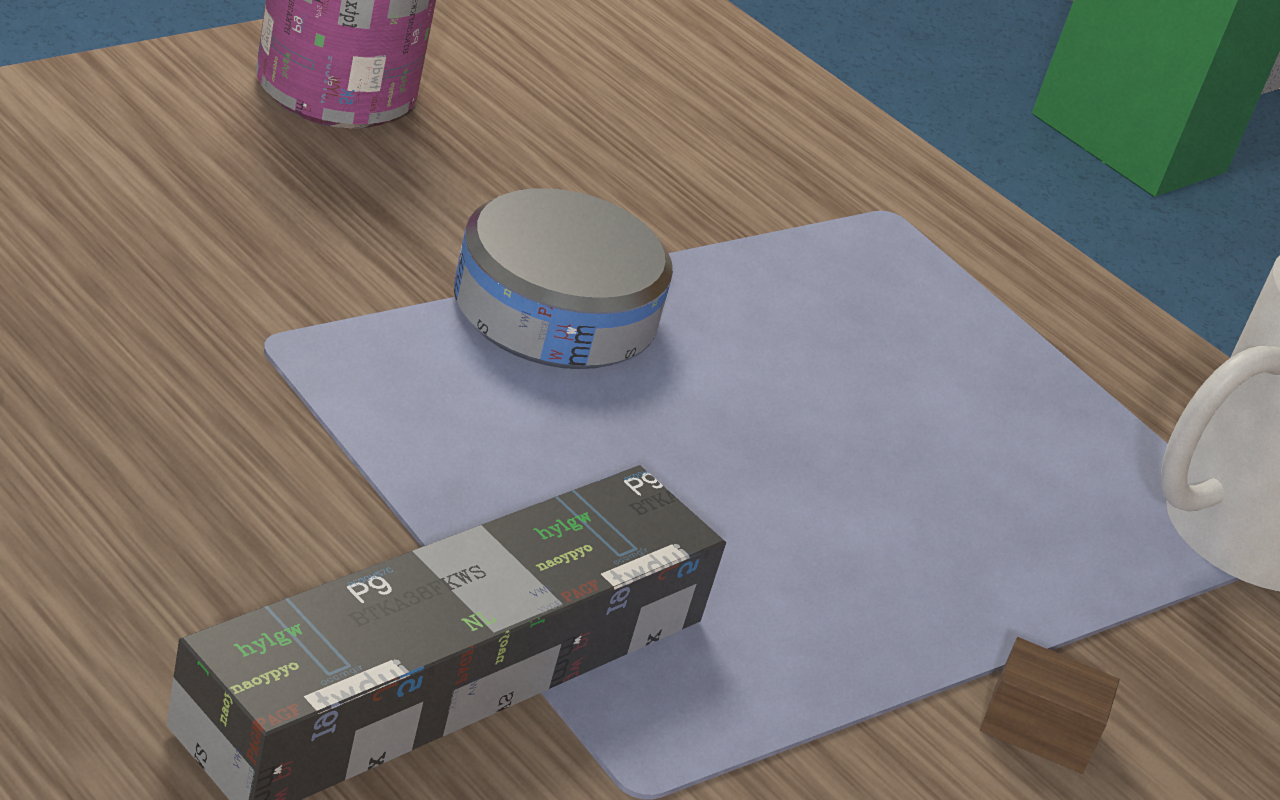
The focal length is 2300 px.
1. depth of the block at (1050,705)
~78.1 centimeters
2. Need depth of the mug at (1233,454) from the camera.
~88.2 centimeters
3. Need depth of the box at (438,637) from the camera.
~71.3 centimeters
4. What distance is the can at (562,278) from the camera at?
~89.6 centimeters
